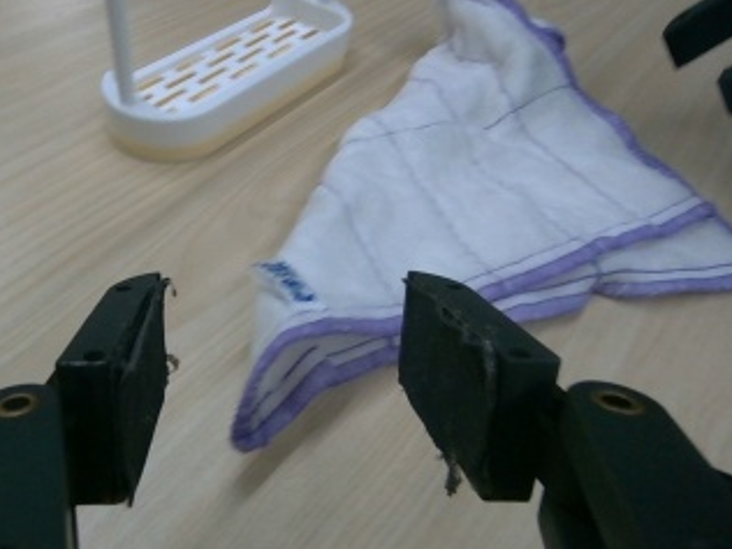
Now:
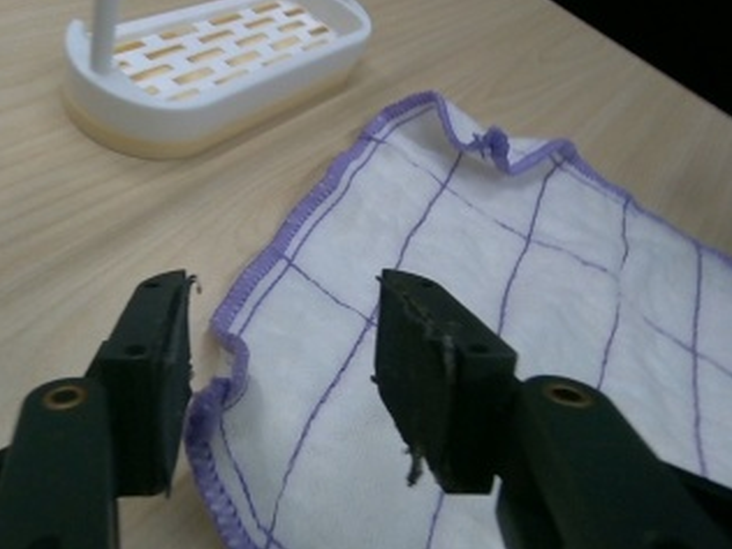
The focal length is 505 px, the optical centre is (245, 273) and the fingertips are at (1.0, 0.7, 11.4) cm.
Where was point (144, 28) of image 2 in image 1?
[163, 66]
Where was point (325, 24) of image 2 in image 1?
[316, 27]
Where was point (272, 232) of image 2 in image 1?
[283, 199]
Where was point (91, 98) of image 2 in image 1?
[124, 125]
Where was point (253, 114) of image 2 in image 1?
[257, 112]
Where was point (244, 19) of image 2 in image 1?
[243, 40]
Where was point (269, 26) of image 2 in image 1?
[266, 41]
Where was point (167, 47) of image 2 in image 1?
[182, 76]
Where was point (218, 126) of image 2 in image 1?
[227, 126]
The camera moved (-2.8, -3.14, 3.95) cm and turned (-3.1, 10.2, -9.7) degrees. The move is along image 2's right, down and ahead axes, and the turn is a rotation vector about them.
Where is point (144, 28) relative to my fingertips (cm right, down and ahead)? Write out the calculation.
In image 1: (163, 66)
Lens distortion: small
Corrected for the turn = (163, 66) rotated by (3.1, -10.2, 9.7) degrees = (106, 5)
Parallax in x = 106 - 144 = -38 px
Pixels from centre = 106 - 245 = -139 px
Depth = (focal length · move right - pixels from centre · move ahead) / parallax = (505 · (-2.8) - (-139) · 3.95) / (-38) = (-1414 - (-549.05)) / (-38) = -864.95 / (-38) = 22.8 cm
Right of the camera = (x - centre x) · depth / focal length = (144 - 245) · 22.8 / 505 = -4.6 cm
Down from the camera = (y - centre y) · depth / focal length = (28 - 273) · 22.8 / 505 = -11.1 cm
Offset = (right, down, depth) - fingertips = (-4.6, -11.1, 22.8) - (1.0, 0.7, 11.4) = (-5.6, -11.8, 11.4) cm
Would closing now pinch that exact spot? no
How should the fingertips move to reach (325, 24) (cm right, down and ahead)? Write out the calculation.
In image 1: (316, 27)
Lens distortion: small
Corrected for the turn = (316, 27) rotated by (3.1, -10.2, 9.7) degrees = (270, 5)
Parallax in x = 270 - 325 = -55 px
Pixels from centre = 270 - 245 = 25 px
Depth = (focal length · move right - pixels from centre · move ahead) / parallax = (505 · (-2.8) - 25 · 3.95) / (-55) = (-1414 - 98.75) / (-55) = -1512.75 / (-55) = 27.5 cm
Right of the camera = (x - centre x) · depth / focal length = (325 - 245) · 27.5 / 505 = 4.4 cm
Down from the camera = (y - centre y) · depth / focal length = (24 - 273) · 27.5 / 505 = -13.6 cm
Offset = (right, down, depth) - fingertips = (4.4, -13.6, 27.5) - (1.0, 0.7, 11.4) = (3.4, -14.3, 16.1) cm
Would closing now pinch that exact spot? no
